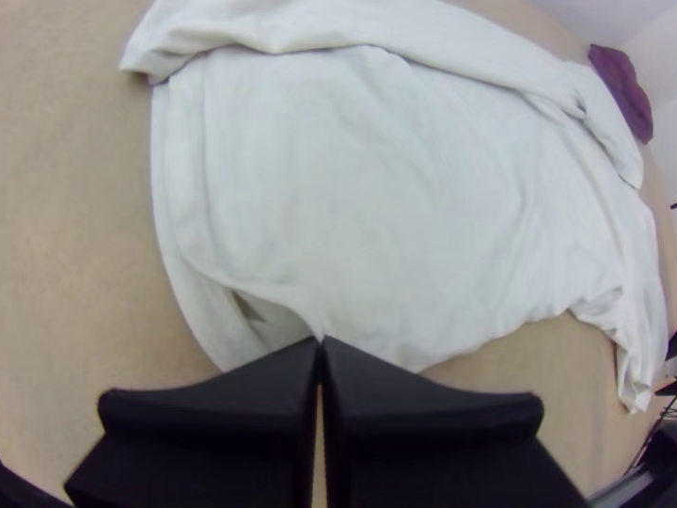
Locate the t-shirt and estimate the distance from the camera (centimetres). If it isn't there, say "not visible".
<342, 198>, 17 centimetres
Camera distance of the point at <393, 40>? Round it.
21 centimetres
